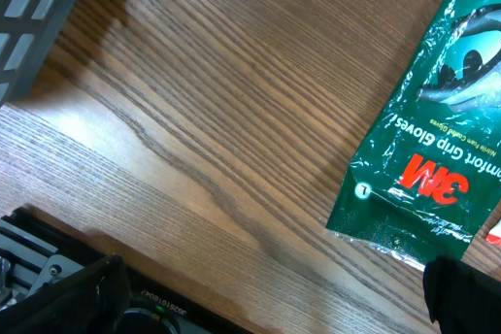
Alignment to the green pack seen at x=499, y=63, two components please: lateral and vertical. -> Approximately 16.6 centimeters right and 3.4 centimeters up.
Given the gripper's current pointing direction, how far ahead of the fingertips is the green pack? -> Still 17.4 centimeters.
